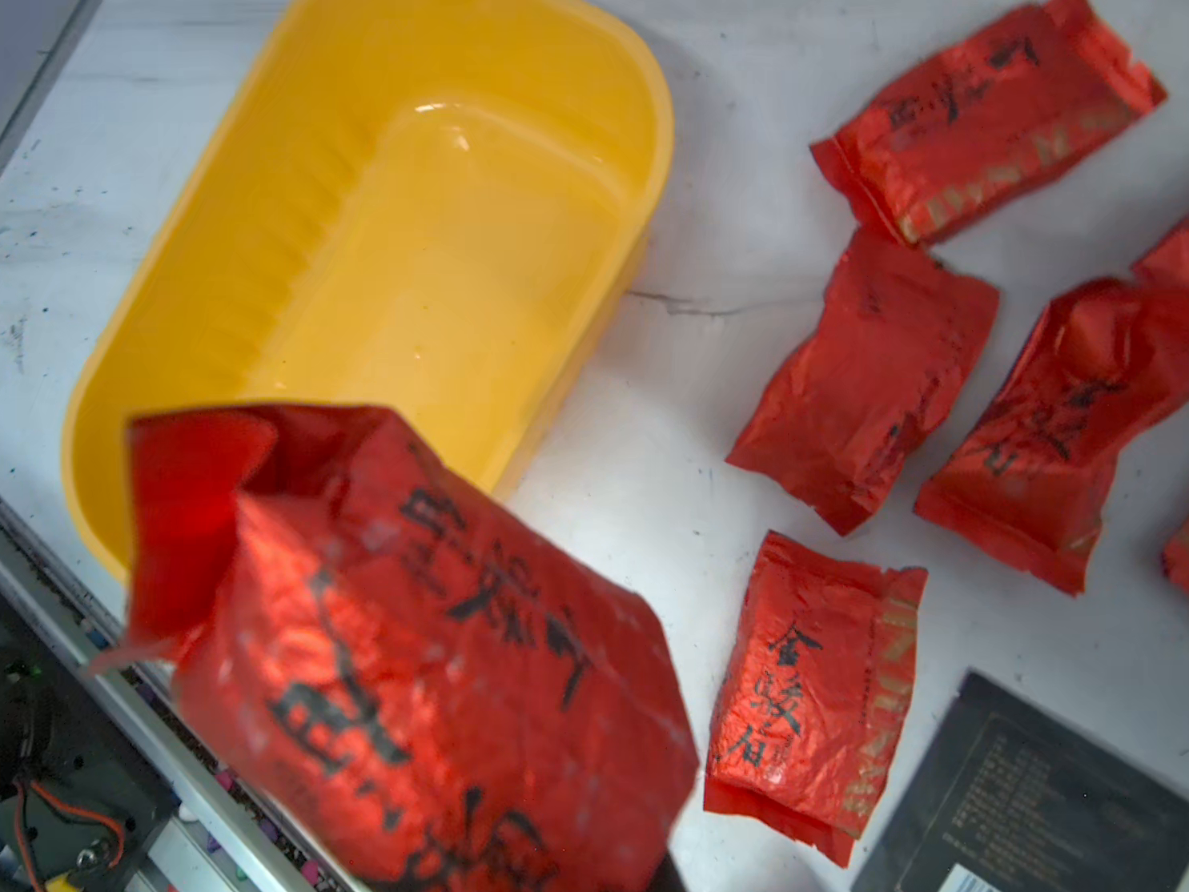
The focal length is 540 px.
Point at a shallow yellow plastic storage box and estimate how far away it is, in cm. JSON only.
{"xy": [394, 251], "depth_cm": 25.6}
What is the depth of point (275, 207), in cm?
23.5
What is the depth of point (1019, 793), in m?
0.19
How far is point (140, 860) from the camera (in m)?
0.25
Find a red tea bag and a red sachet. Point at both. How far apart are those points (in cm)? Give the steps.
Red tea bag: pixel (810, 712), depth ≈ 18.1 cm
Red sachet: pixel (864, 388), depth ≈ 18.4 cm
Difference across the image ≈ 10.4 cm
Depth difference = 18.4 − 18.1 = 0.3 cm
Distance = √(difference across the image² + depth difference²) = √(10.4² + 0.3²) = 10.4 cm
